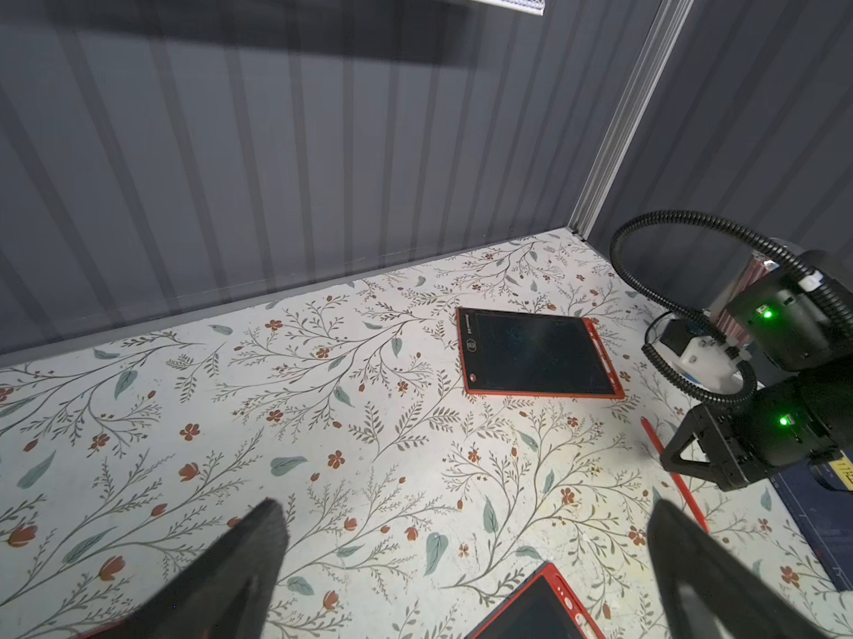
Exercise: find the lateral displacement from the fingertips to the red-framed tablet seen at [543, 610]. Answer: 6.7cm right.
Where along the depth axis is the red-framed tablet seen at [543, 610], counting from the camera? Answer: About 31.6cm.
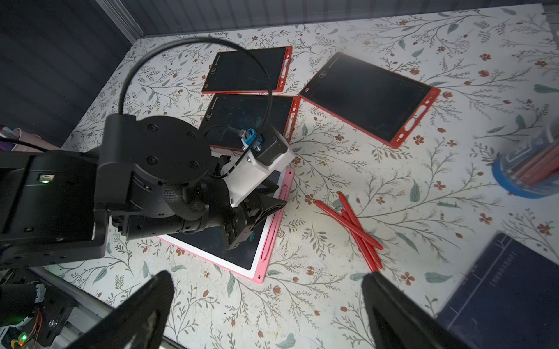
Exercise: find the lateral displacement from the fingertips to the red stylus seen at [330, 212]. Answer: 9.4cm right.
Where along the depth axis is the red stylus seen at [330, 212], counting from the camera? Answer: About 31.4cm.
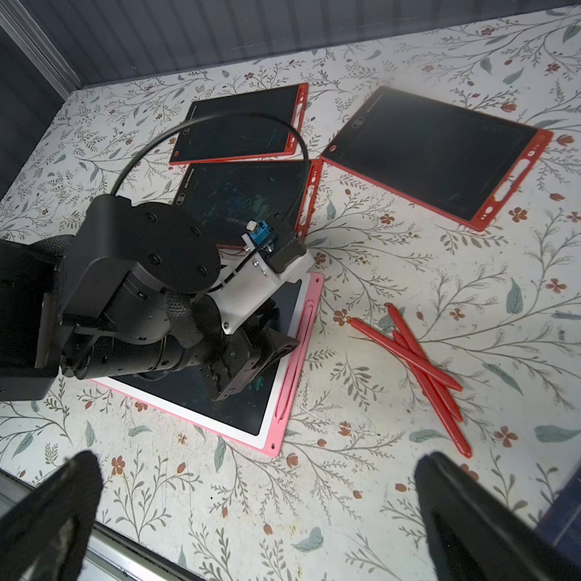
Exercise: find the lateral displacement from the fingertips to the tablet seen at [453, 158]. Answer: 22.2cm right.
Where along the depth axis is the tablet seen at [453, 158], counting from the camera? Answer: About 38.6cm.
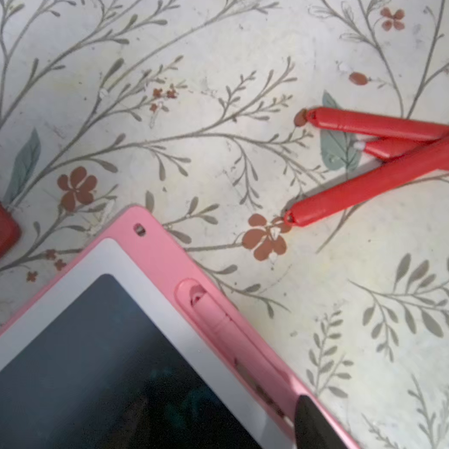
Exercise: find the lateral displacement from the fingertips to the pink tablet. Answer: 4.4cm left.
Where along the depth axis is the pink tablet, counting from the camera? Answer: About 9.8cm.
